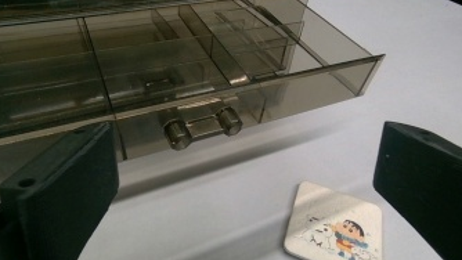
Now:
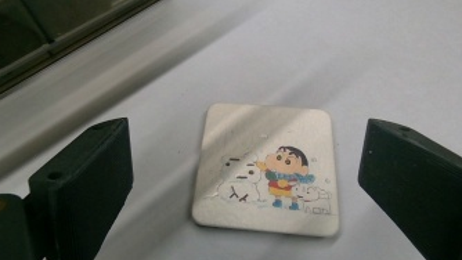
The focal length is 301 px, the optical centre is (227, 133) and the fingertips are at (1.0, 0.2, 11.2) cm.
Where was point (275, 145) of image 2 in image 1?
[343, 217]
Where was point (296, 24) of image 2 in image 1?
[363, 146]
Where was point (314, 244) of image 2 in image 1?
out of view
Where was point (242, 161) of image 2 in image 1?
[320, 221]
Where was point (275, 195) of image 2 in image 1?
[340, 248]
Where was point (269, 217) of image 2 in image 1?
out of view
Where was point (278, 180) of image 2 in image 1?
[343, 240]
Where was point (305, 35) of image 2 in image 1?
[368, 154]
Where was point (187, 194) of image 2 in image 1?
[280, 231]
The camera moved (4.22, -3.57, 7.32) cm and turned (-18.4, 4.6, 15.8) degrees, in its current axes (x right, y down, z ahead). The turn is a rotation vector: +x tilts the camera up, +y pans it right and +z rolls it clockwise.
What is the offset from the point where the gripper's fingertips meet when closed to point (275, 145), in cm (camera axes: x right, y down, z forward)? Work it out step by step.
In image 1: (343, 217)
Lens distortion: small
Corrected for the turn = (343, 217) rotated by (18.4, -4.6, -15.8) degrees = (319, 89)
Shift in y = 89 - 145 = -56 px
Pixels from centre = 89 - 133 = -44 px
Depth = (focal length * move down - pixels from centre * move ahead) / shift = (301 * (-3.57) - (-44) * 7.32) / (-56) = (-1074.57 - (-322.08)) / (-56) = -752.49 / (-56) = 13.4 cm
Right of the camera = (x - centre x) * depth / focal length = (275 - 227) * 13.4 / 301 = 2.1 cm
Down from the camera = (y - centre y) * depth / focal length = (145 - 133) * 13.4 / 301 = 0.5 cm
Offset = (right, down, depth) - fingertips = (2.1, 0.5, 13.4) - (1.0, 0.2, 11.2) = (1.1, 0.3, 2.2) cm
Between the fingers? no
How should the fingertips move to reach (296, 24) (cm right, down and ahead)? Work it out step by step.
In image 1: (363, 146)
Lens distortion: small
Corrected for the turn = (363, 146) rotated by (18.4, -4.6, -15.8) degrees = (327, 13)
Shift in x = 327 - 296 = 31 px
Pixels from centre = 327 - 227 = 100 px
Depth = (focal length * move right - pixels from centre * move ahead) / shift = (301 * 4.22 - 100 * 7.32) / 31 = (1270.22 - 732) / 31 = 538.22 / 31 = 17.4 cm
Right of the camera = (x - centre x) * depth / focal length = (296 - 227) * 17.4 / 301 = 4.0 cm
Down from the camera = (y - centre y) * depth / focal length = (24 - 133) * 17.4 / 301 = -6.3 cm
Offset = (right, down, depth) - fingertips = (4.0, -6.3, 17.4) - (1.0, 0.2, 11.2) = (3.0, -6.5, 6.2) cm
Between the fingers? no
